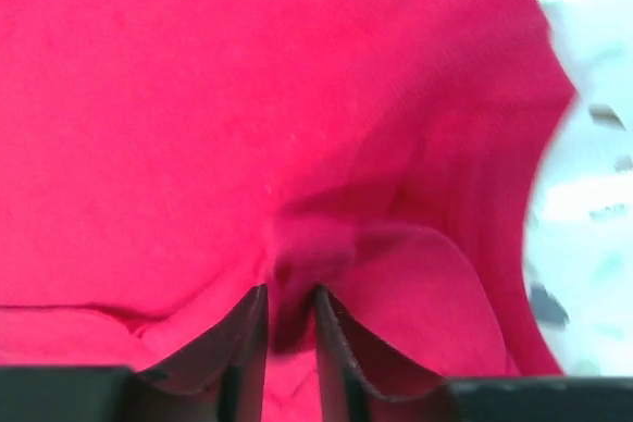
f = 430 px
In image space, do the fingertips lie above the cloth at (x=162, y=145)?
No.
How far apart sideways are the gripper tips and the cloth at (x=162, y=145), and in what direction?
Left 0.067 metres.
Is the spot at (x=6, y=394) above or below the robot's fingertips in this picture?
Below.
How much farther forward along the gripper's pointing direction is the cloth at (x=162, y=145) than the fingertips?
0.099 metres.
